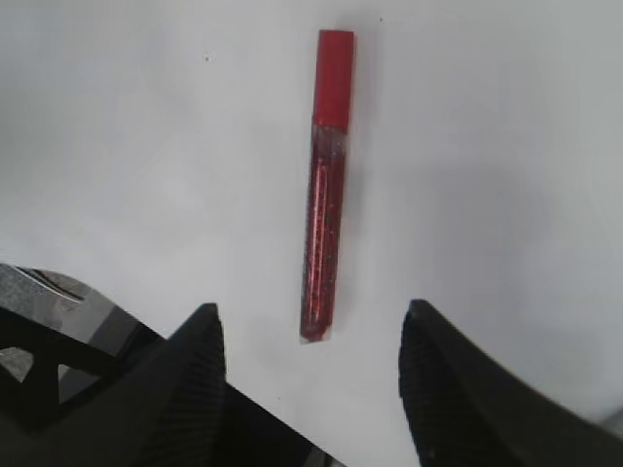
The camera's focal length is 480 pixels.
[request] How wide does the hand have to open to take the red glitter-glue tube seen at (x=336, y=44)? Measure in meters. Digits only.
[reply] 0.013
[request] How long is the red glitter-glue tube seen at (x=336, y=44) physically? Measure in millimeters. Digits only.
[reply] 123
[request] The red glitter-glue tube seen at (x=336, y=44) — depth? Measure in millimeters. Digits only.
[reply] 162
